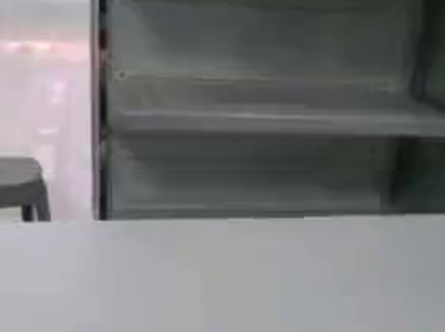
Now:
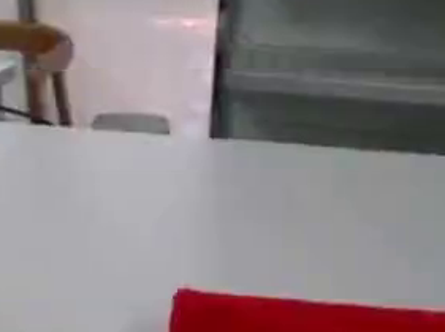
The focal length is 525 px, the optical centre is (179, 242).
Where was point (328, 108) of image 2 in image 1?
[210, 138]
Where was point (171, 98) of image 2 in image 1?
[38, 136]
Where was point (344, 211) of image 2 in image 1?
[362, 324]
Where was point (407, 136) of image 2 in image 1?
[288, 161]
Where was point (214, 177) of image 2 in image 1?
[180, 291]
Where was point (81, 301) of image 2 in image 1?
out of view
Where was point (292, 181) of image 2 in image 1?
[276, 281]
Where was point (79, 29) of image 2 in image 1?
out of view
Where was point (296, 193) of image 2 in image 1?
[293, 303]
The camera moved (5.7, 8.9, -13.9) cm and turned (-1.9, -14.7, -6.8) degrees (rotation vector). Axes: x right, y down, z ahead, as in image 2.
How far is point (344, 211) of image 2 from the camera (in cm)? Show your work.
In image 1: (362, 324)
Lens distortion: small
Without the rotation = (362, 324) rotated by (1.9, 14.7, 6.8) degrees = (518, 348)
Disparity in x = 518 − 344 = 174 px
Pixels from centre = 518 − 179 = 339 px
Depth = (focal length × move right − pixels from centre × move ahead) ÷ disparity = (525 × 5.7 − 339 × (-13.9)) ÷ 174 = (2992.5 − (-4712.1)) ÷ 174 = 7704.6 ÷ 174 = 44.3 cm
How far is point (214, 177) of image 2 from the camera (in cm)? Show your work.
In image 1: (180, 291)
Lens distortion: small
Without the rotation = (180, 291) rotated by (1.9, 14.7, 6.8) degrees = (312, 283)
Disparity in y = 283 − 177 = 106 px
Pixels from centre = 283 − 242 = 41 px
Depth = (focal length × move down − pixels from centre × move ahead) ÷ disparity = (525 × 8.9 − 41 × (-13.9)) ÷ 106 = (4672.5 − (-569.9)) ÷ 106 = 5242.4 ÷ 106 = 49.5 cm
